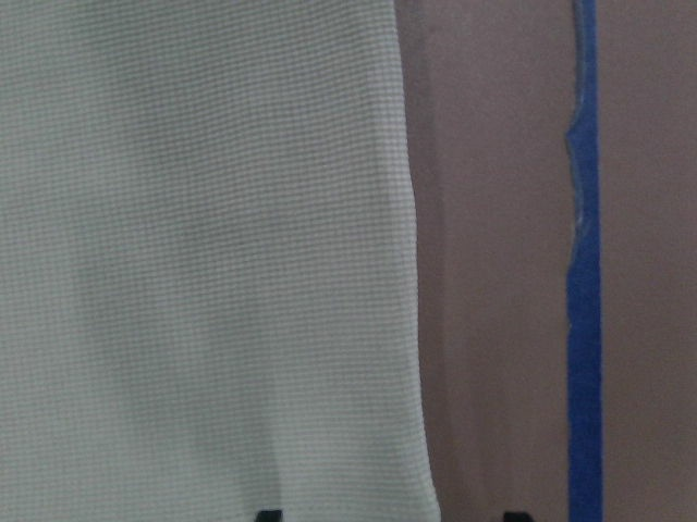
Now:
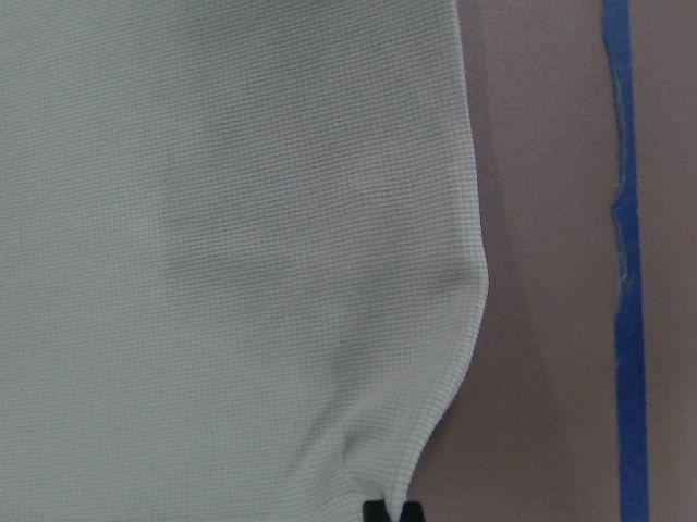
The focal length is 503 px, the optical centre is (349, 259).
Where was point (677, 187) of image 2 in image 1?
[644, 112]
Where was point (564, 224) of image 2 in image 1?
[509, 155]
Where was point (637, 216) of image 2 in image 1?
[596, 147]
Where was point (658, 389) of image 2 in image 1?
[616, 360]
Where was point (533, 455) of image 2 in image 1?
[466, 442]
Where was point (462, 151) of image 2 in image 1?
[385, 57]
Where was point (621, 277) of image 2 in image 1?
[575, 222]
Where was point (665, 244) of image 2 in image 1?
[629, 181]
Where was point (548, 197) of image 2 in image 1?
[490, 121]
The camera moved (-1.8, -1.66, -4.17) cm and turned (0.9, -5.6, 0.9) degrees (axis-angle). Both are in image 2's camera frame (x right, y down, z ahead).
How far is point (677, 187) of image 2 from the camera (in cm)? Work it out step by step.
Same point in image 1: (644, 112)
Lens distortion: small
Corrected for the turn = (644, 112) rotated by (-0.9, 5.6, -0.9) degrees = (710, 106)
Parallax in y = 106 - 187 = -81 px
Pixels from centre = 106 - 259 = -153 px
Depth = (focal length × move down - pixels from centre × move ahead) / parallax = (503 × (-1.66) - (-153) × (-4.17)) / (-81) = (-834.98 - 638.01) / (-81) = -1472.99 / (-81) = 18.2 cm
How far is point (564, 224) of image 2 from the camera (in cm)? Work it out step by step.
Same point in image 1: (509, 155)
Lens distortion: small
Corrected for the turn = (509, 155) rotated by (-0.9, 5.6, -0.9) degrees = (563, 157)
Parallax in y = 157 - 224 = -67 px
Pixels from centre = 157 - 259 = -102 px
Depth = (focal length × move down - pixels from centre × move ahead) / parallax = (503 × (-1.66) - (-102) × (-4.17)) / (-67) = (-834.98 - 425.34) / (-67) = -1260.32 / (-67) = 18.8 cm
